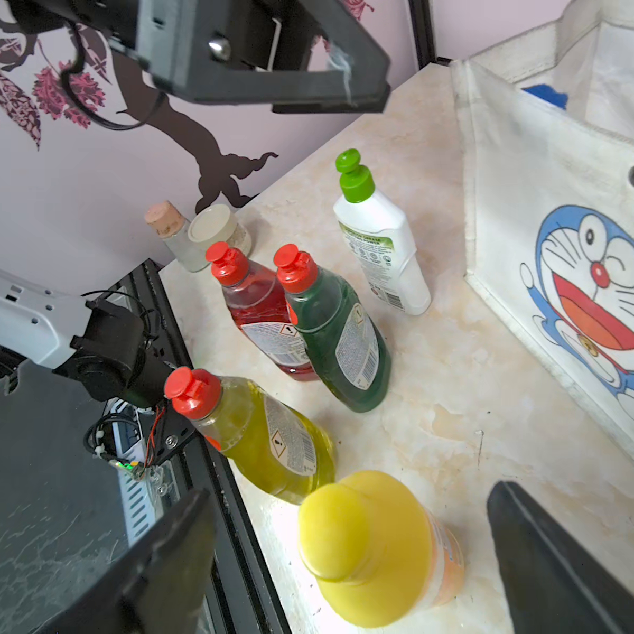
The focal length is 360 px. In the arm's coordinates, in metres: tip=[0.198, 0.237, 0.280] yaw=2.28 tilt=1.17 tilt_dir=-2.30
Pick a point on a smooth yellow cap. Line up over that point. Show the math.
Smooth yellow cap: at (332, 511)
Going straight down, the gripper lands at: (399, 542)
Offset right in the picture ~ -0.017 m
Offset up in the picture ~ 0.005 m
Picture right, in the arm's axes = (cos(yaw), sin(yaw)) = (cos(2.28), sin(2.28)) = (-0.651, 0.759)
Picture up, in the arm's axes = (-sin(yaw), cos(yaw)) = (-0.759, -0.651)
Move = offset right * picture right + offset up * picture up = -0.017 * (-0.651, 0.759) + 0.005 * (-0.759, -0.651) = (0.007, -0.016) m
Target = tip + move = (0.198, 0.237) + (0.007, -0.016) = (0.205, 0.221) m
Length of the move = sqrt(0.007**2 + (-0.016)**2) = 0.017 m
Lined up before moving (within 0.02 m)? 0.017 < 0.02, so yes
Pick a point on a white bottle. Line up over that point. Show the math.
White bottle: at (374, 221)
Going straight down, the gripper lands at: (399, 542)
Offset right in the picture ~ -0.016 m
Offset up in the picture ~ 0.250 m
Picture right, in the arm's axes = (cos(yaw), sin(yaw)) = (cos(2.28), sin(2.28)) = (-0.651, 0.759)
Picture up, in the arm's axes = (-sin(yaw), cos(yaw)) = (-0.759, -0.651)
Move = offset right * picture right + offset up * picture up = -0.016 * (-0.651, 0.759) + 0.250 * (-0.759, -0.651) = (-0.179, -0.175) m
Target = tip + move = (0.198, 0.237) + (-0.179, -0.175) = (0.019, 0.062) m
Length of the move = sqrt((-0.179)**2 + (-0.175)**2) = 0.250 m
Lined up before moving (within 0.02 m)? 0.250 >= 0.02, so no
